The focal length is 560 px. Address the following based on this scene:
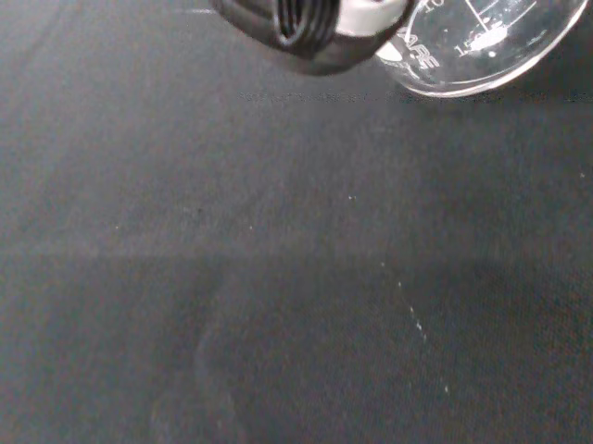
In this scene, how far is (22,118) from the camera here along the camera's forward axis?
336mm

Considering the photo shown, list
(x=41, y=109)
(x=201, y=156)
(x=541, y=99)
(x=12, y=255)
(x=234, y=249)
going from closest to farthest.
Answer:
(x=541, y=99) → (x=234, y=249) → (x=201, y=156) → (x=12, y=255) → (x=41, y=109)

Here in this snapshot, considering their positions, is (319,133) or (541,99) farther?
(319,133)

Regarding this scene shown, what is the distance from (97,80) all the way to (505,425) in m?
0.27

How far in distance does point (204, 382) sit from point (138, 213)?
8.6cm

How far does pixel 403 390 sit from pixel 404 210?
1.98 inches

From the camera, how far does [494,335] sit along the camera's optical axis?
0.426 feet

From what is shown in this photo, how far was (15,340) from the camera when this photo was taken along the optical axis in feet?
0.74

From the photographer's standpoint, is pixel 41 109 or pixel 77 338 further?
pixel 41 109

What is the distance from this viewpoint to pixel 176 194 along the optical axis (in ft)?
0.72

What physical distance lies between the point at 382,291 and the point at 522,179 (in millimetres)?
46

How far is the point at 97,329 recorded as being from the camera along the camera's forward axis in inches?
7.99

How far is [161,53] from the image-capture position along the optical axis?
0.29 metres

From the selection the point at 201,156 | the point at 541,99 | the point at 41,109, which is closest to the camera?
the point at 541,99

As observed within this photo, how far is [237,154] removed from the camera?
21.2 cm

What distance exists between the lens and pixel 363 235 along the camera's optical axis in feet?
0.53

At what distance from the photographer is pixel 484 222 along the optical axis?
14.5cm

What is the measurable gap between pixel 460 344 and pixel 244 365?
0.203ft

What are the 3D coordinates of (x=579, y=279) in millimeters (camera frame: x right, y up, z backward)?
(62, -13, -127)

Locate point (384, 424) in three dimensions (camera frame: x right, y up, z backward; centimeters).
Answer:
(2.0, -4.7, -13.3)

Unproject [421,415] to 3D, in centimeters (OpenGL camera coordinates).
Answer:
(2.8, -4.4, -13.0)

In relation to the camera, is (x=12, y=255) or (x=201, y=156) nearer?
(x=201, y=156)

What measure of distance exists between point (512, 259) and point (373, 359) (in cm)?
4.2
